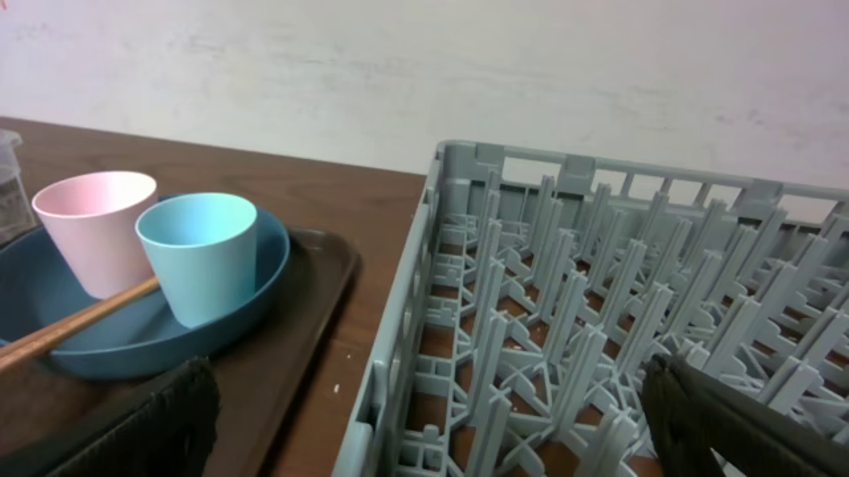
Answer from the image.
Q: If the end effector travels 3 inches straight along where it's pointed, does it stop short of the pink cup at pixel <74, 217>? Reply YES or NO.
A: YES
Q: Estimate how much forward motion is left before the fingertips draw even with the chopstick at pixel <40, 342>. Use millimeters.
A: 113 millimeters along the approach axis.
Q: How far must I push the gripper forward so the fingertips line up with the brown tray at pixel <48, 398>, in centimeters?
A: Roughly 12.6 centimeters.
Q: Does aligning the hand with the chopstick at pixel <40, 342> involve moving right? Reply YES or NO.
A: NO
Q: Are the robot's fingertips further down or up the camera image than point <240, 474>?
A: The robot's fingertips are further up in the camera image.
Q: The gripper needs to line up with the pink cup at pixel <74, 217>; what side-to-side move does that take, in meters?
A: 0.230 meters to the left, roughly.
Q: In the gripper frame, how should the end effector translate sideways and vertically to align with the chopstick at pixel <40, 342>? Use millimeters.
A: You'd move 207 millimeters to the left and 77 millimeters down.
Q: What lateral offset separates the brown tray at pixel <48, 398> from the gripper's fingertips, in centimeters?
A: My estimate is 23.2 centimeters to the left.
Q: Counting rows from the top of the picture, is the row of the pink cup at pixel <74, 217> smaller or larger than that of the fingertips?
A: The row number is smaller for the pink cup at pixel <74, 217>.
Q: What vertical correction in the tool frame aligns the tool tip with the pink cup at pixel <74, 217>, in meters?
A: In the gripper's frame, the vertical correction needed to align with the pink cup at pixel <74, 217> is 0.035 meters down.
